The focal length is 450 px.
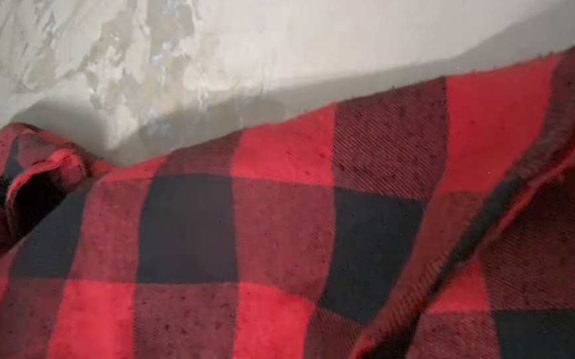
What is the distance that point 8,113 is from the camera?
14.54 inches

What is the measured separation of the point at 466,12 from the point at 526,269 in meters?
0.08

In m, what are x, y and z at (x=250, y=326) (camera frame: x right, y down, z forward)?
(-0.012, 0.051, 0.174)

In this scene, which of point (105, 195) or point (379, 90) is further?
point (105, 195)

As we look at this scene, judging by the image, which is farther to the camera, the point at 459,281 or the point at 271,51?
the point at 271,51

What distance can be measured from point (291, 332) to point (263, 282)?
0.77 inches

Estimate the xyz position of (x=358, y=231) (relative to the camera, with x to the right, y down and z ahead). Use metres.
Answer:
(0.024, 0.016, 0.146)

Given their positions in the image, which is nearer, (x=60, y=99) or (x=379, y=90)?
(x=379, y=90)

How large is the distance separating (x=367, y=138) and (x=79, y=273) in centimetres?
14.4

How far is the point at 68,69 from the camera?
30.7 centimetres

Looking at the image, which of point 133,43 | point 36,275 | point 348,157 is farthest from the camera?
point 133,43

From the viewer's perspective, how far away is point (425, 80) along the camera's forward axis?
0.15 m

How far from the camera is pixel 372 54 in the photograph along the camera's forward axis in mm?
159

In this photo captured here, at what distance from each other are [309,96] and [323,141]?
0.03 m

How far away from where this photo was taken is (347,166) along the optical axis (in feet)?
0.48

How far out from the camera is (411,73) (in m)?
0.15

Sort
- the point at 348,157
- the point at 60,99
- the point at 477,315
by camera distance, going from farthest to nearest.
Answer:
the point at 60,99 → the point at 348,157 → the point at 477,315

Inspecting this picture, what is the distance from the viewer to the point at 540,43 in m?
0.12

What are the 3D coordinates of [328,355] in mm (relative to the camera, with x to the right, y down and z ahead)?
(15, 55, 153)

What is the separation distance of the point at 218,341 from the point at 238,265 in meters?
0.03

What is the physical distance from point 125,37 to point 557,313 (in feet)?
0.81

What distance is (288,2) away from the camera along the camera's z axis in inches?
7.27

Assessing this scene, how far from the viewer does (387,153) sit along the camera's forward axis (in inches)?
5.42
